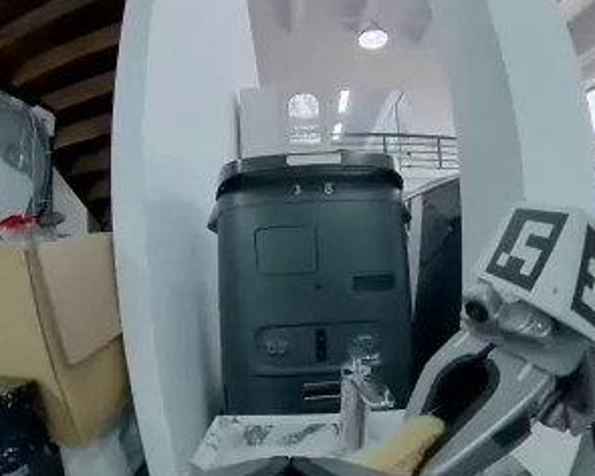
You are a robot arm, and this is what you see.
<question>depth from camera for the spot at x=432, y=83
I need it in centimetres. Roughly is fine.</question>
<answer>Approximately 523 centimetres.</answer>
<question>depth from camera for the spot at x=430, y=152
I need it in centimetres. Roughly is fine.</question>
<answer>Approximately 614 centimetres.</answer>
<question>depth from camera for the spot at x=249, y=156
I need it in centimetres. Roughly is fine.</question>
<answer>Approximately 199 centimetres.</answer>
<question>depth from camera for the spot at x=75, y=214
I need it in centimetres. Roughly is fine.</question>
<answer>Approximately 237 centimetres.</answer>
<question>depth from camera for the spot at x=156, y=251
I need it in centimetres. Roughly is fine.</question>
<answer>Approximately 77 centimetres.</answer>
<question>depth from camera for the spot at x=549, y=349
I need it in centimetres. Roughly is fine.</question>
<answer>Approximately 14 centimetres.</answer>
